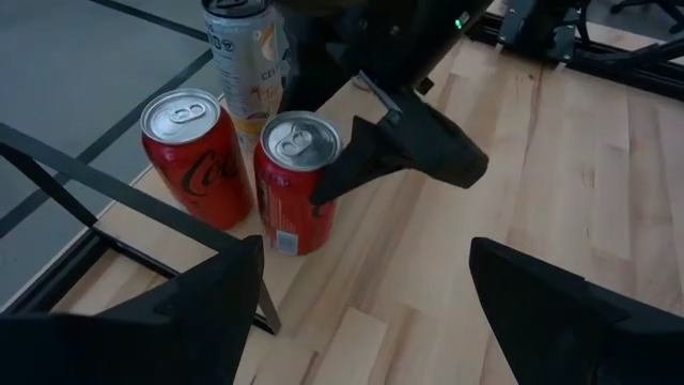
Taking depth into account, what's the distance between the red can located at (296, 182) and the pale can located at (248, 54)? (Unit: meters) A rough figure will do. 0.13 m
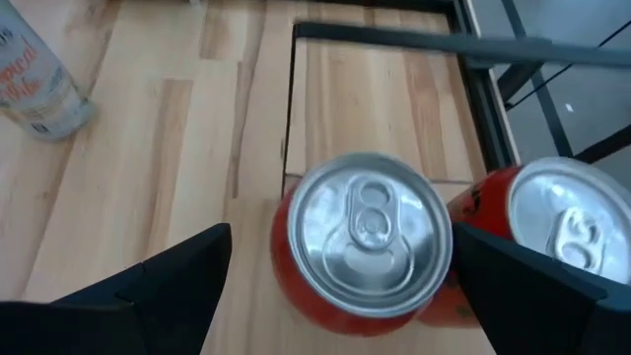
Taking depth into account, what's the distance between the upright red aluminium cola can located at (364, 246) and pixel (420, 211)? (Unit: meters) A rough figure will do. 0.02 m
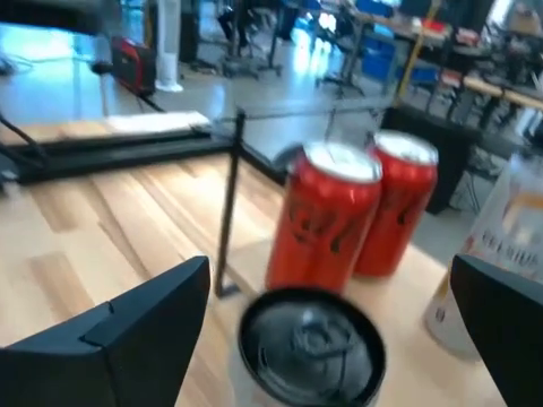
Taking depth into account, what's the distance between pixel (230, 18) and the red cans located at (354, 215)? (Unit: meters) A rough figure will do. 5.01 m
